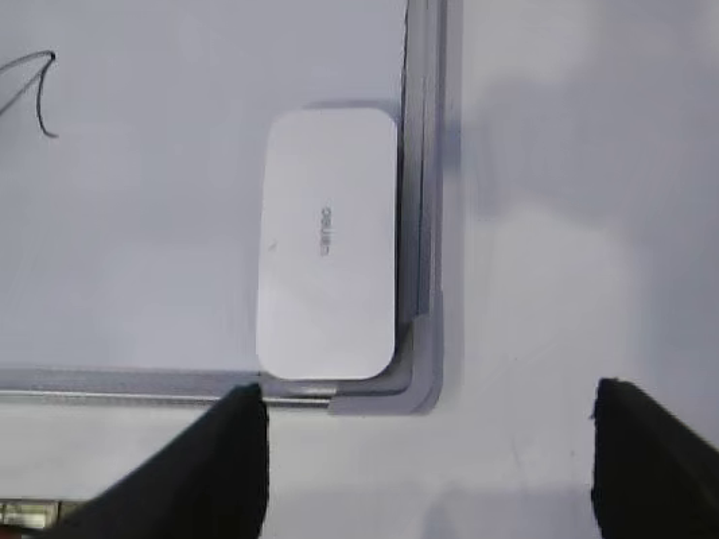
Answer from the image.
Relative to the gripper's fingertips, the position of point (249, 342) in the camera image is higher.
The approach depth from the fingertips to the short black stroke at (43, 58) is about 11.5 inches.
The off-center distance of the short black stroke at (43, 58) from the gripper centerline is 8.1 inches left.
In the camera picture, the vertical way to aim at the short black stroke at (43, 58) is up.
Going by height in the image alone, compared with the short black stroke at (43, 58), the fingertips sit lower.
